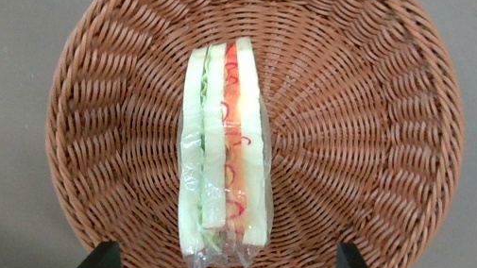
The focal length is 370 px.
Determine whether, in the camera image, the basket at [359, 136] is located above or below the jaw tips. Above.
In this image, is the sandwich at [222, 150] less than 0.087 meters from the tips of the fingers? Yes.
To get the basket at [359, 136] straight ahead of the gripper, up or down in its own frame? Up.
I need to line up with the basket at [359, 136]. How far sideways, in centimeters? Right by 9.4 centimeters.
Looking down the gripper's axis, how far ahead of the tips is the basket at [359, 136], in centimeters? 13.8 centimeters.
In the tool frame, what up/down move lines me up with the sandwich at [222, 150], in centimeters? Up by 3.5 centimeters.
